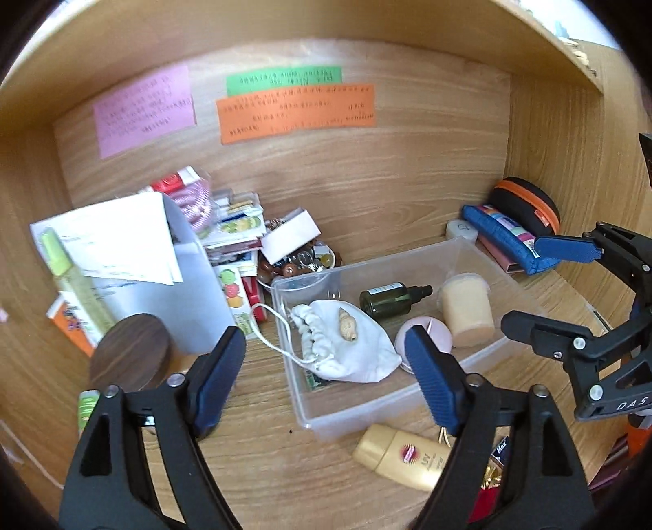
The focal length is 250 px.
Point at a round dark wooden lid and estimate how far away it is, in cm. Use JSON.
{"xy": [131, 355], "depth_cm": 14.0}
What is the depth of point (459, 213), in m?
0.443
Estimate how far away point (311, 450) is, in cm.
18.3
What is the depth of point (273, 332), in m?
0.304
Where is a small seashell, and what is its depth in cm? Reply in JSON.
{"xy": [348, 324], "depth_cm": 23.5}
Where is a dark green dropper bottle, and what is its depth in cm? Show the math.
Position in the image: (391, 301)
Edge pixels: (392, 283), (401, 315)
Apparent span = √((401 − 392)² + (315 − 283)²) = 33 px
Actual span ≈ 3.9 cm
Distance from the camera = focal length × actual span ÷ apparent span = 250 × 3.9 ÷ 33 = 29.5 cm
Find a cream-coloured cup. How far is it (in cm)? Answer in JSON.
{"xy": [467, 310], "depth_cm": 23.1}
